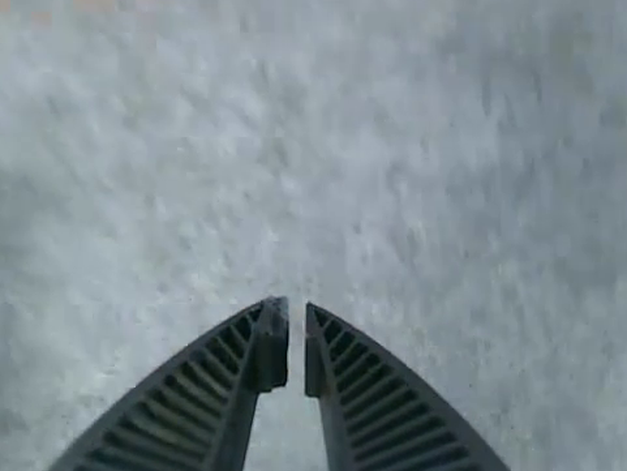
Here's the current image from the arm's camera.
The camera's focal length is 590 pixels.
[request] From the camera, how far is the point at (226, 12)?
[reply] It's about 11.1 inches away.
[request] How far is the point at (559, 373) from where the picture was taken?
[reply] Estimated at 10.9 inches.
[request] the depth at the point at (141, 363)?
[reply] Depth: 11.4 inches.
